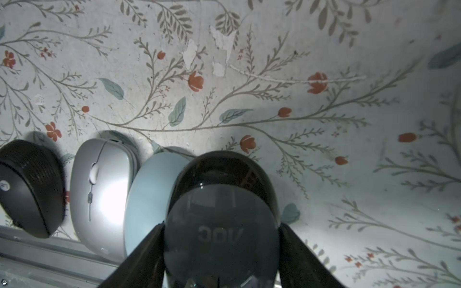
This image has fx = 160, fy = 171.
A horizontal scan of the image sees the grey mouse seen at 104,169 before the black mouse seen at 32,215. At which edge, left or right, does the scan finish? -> left
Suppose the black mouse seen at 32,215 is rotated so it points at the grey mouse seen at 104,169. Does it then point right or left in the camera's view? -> right
